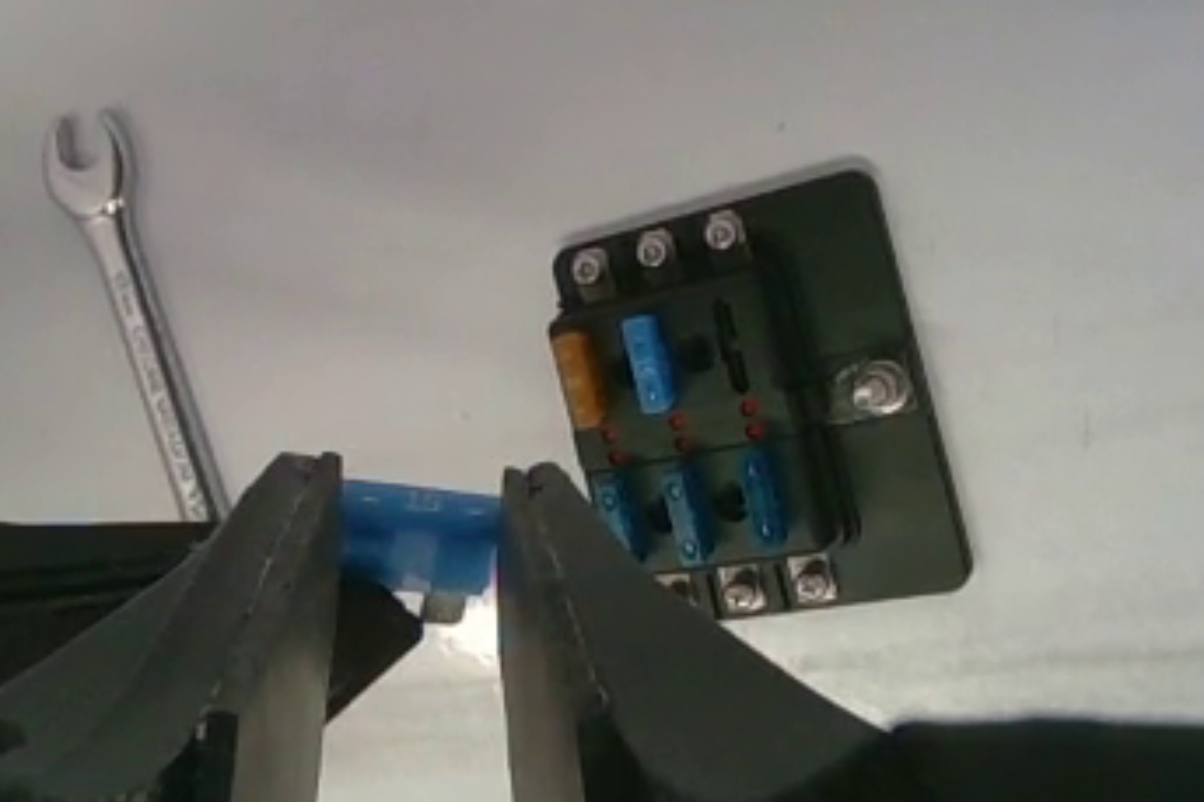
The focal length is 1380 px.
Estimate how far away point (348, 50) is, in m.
0.324
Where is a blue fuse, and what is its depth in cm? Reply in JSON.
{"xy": [638, 334], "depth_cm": 26.8}
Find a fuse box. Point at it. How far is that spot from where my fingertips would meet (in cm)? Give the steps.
Where the fingertips would meet: pixel (391, 491), depth ≈ 14.9 cm
Fuse box: pixel (733, 341), depth ≈ 26.9 cm
Ahead = object depth − fingertip depth = 26.9 − 14.9 = 12.0 cm
Right of the fingertips ≈ 6.2 cm
Down from the fingertips ≈ -1.5 cm
Distance = √(ahead² + right² + down²) = √(12.0² + 6.2² + (-1.5)²) = 13.6 cm
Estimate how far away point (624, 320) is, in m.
0.269
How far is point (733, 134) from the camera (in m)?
0.283
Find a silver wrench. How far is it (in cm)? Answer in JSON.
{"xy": [89, 176], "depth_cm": 36.4}
